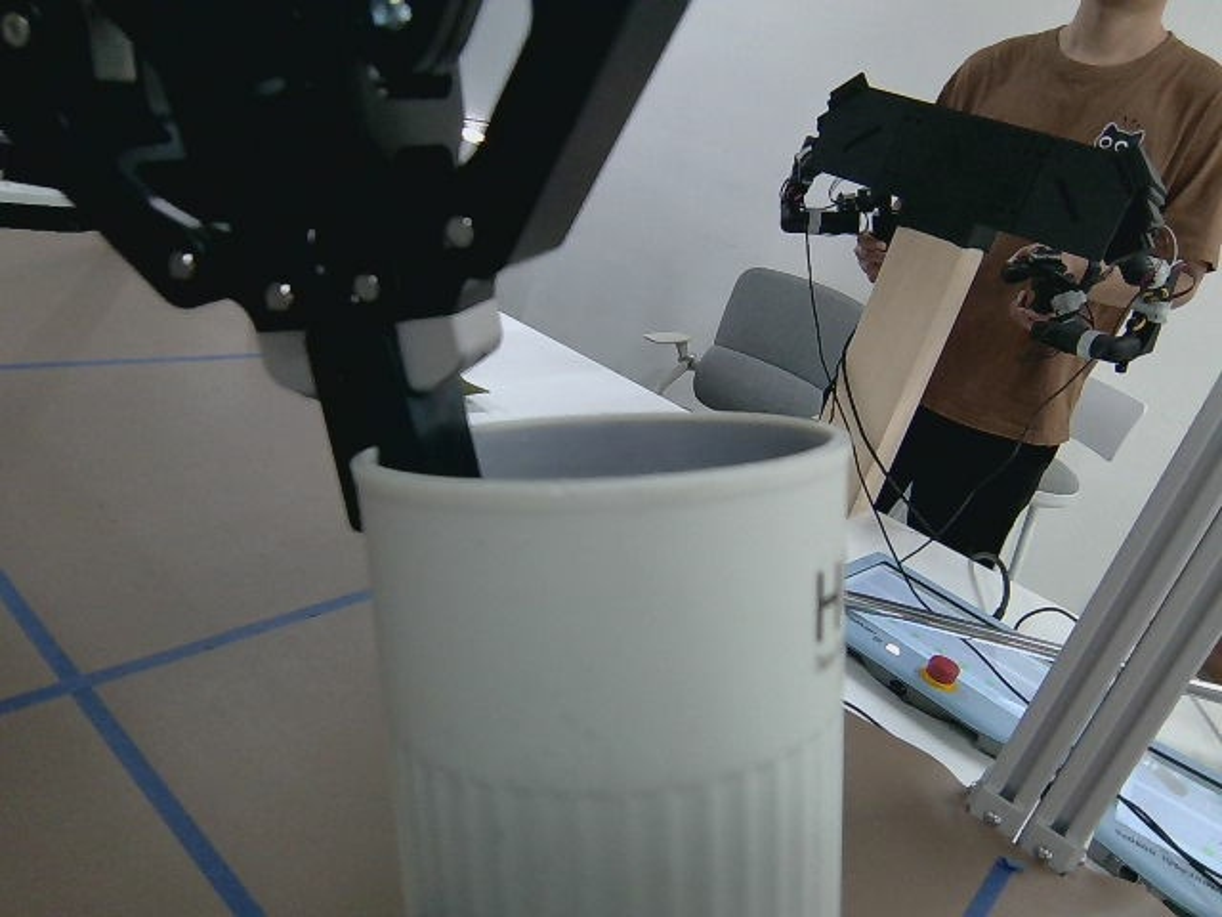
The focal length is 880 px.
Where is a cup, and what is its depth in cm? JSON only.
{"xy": [613, 610], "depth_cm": 13.2}
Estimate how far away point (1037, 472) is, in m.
1.529
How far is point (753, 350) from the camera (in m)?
2.477
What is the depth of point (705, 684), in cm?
13.7
